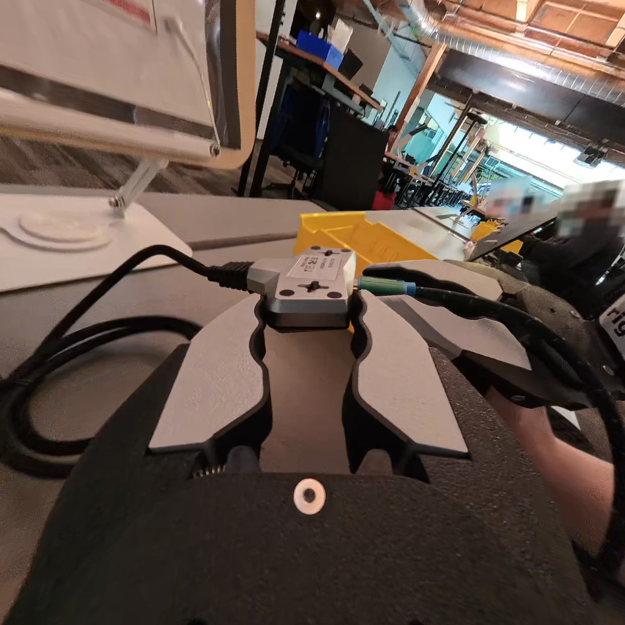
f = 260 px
| range the point at (624,388) to the stand @ (84,233) | 46.2 centimetres. |
| estimated 3D distance, the point at (499,83) to the point at (195,152) | 687.1 centimetres. |
| distance between the switch @ (310,288) and the bin @ (365,233) | 41.1 centimetres. |
| the table @ (98,397) compared to the bin @ (365,233), nearer | The table. |
| range to the plug @ (385,284) | 14.8 centimetres. |
| estimated depth of the point at (515,530) | 4.9 centimetres. |
